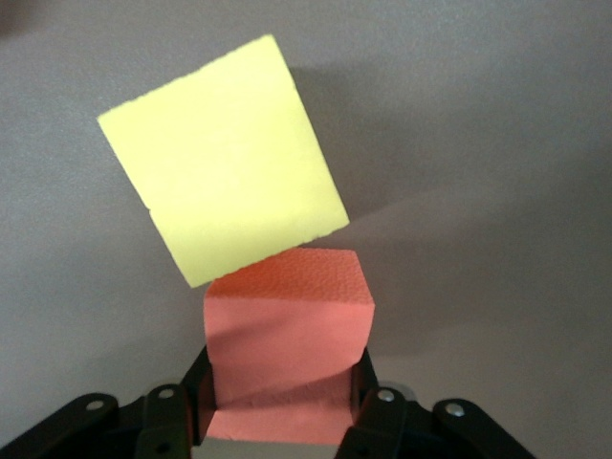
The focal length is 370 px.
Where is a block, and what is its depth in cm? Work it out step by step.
Location: (217, 150)
Opposite edges: (184, 76), (270, 255)
Size in pixels = √((270 − 184)² + (255 − 76)²) = 199 px
Real size ≈ 5.9 cm
Depth = focal length × real size / size in pixels = 370 × 5.9 / 199 = 11.0 cm
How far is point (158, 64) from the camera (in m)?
0.161
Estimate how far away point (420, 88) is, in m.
0.163
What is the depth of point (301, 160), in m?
0.113
